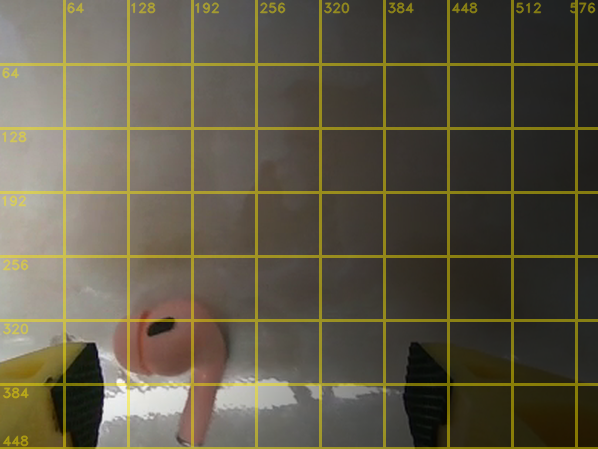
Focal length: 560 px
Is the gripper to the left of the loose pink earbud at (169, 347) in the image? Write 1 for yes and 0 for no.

0

